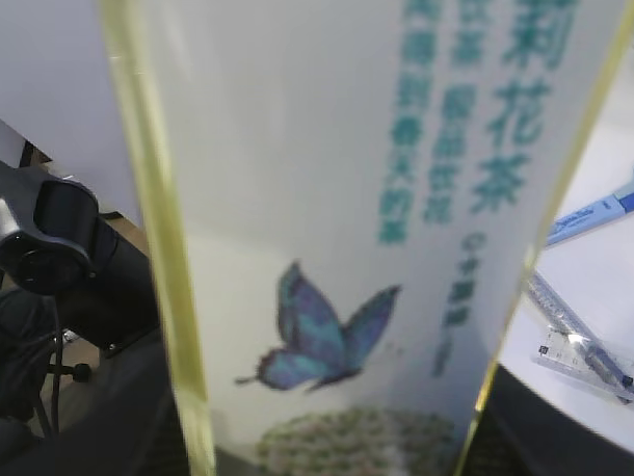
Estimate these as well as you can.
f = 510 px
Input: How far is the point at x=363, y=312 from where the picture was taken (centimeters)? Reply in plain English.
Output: The distance between the lens and the point at x=363, y=312 is 6.4 centimeters.
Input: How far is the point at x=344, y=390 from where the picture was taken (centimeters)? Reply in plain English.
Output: The distance between the lens and the point at x=344, y=390 is 7.1 centimeters.
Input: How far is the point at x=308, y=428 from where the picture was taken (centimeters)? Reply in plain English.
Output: The distance between the lens and the point at x=308, y=428 is 7.6 centimeters.
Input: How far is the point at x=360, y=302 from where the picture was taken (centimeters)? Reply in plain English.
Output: The distance between the lens and the point at x=360, y=302 is 6.3 centimeters.
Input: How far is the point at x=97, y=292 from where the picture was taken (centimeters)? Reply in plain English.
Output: The distance between the lens and the point at x=97, y=292 is 48.1 centimeters.
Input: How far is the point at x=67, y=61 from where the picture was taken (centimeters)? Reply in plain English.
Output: The distance between the lens and the point at x=67, y=61 is 95.4 centimeters.
